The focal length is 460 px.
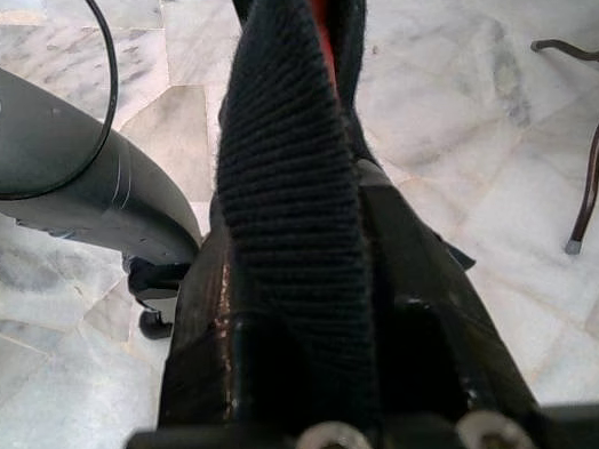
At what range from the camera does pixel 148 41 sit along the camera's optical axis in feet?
3.75

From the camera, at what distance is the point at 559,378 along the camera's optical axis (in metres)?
0.88

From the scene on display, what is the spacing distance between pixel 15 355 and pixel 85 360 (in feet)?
0.42

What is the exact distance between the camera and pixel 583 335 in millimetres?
915

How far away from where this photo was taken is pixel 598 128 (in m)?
0.94

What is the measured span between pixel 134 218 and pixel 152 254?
0.08 metres

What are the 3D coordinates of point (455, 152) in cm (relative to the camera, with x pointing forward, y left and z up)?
(107.8, -36.1, 16.8)

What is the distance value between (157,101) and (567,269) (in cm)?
96.8

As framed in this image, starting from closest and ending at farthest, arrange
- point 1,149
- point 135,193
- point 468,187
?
point 1,149 < point 135,193 < point 468,187

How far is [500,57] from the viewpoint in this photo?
1.23 m

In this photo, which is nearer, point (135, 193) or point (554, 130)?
point (135, 193)

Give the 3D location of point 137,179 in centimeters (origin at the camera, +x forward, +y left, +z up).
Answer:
(35.6, 12.8, 3.5)

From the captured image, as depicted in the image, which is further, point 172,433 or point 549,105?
point 549,105

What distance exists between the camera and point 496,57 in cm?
123.2

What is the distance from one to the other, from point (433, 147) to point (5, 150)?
961mm

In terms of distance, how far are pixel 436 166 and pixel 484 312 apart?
101.9 cm

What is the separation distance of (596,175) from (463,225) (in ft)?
0.88

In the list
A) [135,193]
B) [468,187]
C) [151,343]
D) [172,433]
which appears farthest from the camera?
[468,187]

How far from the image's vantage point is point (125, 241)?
39.5 cm

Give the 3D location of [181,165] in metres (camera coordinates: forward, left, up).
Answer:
(0.991, 0.260, 0.131)

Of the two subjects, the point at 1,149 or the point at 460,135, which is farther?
the point at 460,135

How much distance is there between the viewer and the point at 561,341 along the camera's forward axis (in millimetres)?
907

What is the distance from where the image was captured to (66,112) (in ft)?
1.00
